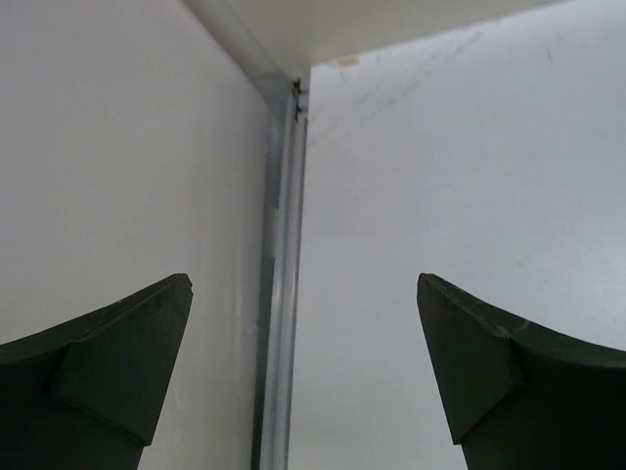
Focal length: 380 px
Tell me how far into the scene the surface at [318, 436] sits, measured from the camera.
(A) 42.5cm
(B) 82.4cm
A
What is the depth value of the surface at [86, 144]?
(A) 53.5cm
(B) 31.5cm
B
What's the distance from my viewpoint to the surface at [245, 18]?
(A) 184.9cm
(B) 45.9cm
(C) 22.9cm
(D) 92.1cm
B
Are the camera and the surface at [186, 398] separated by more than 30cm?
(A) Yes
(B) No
A
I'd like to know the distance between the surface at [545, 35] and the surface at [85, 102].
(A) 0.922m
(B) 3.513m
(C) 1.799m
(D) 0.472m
D
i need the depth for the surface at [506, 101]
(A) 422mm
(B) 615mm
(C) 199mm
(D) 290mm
A
